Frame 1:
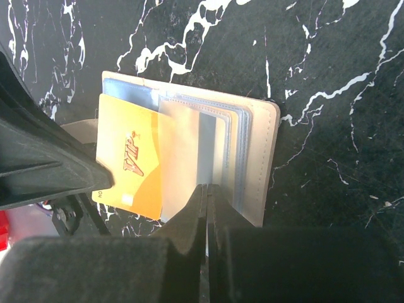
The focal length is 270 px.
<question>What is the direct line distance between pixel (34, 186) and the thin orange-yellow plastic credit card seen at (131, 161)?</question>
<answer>2.8 inches</answer>
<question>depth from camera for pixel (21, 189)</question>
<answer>7.7 inches</answer>
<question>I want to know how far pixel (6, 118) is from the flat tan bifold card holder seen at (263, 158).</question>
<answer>6.2 inches</answer>
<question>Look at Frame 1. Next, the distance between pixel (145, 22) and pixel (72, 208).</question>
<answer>10.0 inches</answer>
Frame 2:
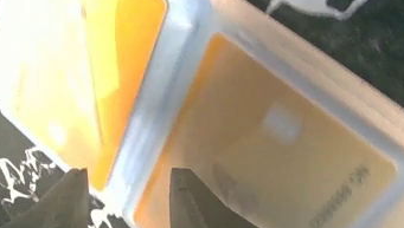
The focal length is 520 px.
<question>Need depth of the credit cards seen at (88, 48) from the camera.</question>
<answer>6.4 inches</answer>
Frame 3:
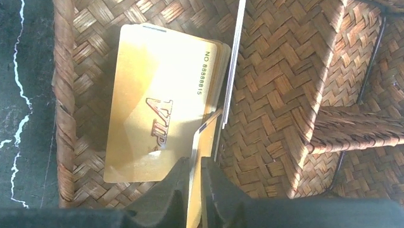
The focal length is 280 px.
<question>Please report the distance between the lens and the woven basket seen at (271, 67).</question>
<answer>6.2 inches</answer>
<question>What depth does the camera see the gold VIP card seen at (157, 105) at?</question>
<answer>6.0 inches</answer>
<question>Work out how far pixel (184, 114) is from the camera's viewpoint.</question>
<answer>6.3 inches</answer>
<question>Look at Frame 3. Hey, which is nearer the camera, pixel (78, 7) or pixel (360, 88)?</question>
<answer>pixel (78, 7)</answer>
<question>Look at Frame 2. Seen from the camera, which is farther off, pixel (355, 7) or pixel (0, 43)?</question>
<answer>pixel (0, 43)</answer>
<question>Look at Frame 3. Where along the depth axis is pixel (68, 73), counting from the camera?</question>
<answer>3.1 inches</answer>
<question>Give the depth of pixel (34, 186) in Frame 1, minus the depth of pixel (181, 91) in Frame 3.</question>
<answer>1.5 inches</answer>
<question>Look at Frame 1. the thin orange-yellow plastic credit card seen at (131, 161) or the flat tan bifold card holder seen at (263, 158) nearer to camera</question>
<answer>the flat tan bifold card holder</answer>
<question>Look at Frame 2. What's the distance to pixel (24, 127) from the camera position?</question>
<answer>7.9 inches</answer>
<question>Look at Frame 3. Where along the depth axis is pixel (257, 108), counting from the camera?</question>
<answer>6.5 inches</answer>
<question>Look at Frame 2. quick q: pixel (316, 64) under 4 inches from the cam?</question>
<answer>no</answer>
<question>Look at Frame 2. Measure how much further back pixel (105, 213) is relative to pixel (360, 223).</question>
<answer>3.0 inches</answer>
